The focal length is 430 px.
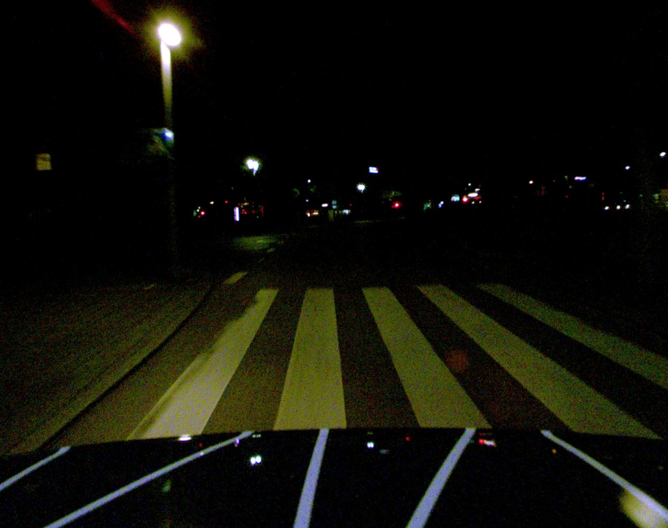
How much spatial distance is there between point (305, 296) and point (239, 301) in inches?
46.7

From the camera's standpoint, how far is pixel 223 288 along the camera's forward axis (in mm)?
9065

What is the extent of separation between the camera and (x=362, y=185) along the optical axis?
195 feet

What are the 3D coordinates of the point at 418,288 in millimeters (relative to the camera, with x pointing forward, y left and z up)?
(8076, -1489, -418)

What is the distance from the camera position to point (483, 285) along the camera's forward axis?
808 centimetres

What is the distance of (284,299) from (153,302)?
2.31 m

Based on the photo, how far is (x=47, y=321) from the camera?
664 centimetres

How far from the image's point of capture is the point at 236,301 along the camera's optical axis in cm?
775

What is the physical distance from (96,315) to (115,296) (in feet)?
4.55

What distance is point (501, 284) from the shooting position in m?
7.99

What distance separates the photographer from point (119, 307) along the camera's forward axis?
7459 mm

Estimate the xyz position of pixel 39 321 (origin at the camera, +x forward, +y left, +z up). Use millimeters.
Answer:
(6557, 4494, -858)

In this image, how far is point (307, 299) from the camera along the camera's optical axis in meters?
7.79

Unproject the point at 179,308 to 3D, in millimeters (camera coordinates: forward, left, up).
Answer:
(7171, 2589, -712)

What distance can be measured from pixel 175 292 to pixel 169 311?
1.50m

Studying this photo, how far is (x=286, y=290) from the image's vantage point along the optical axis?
8589mm
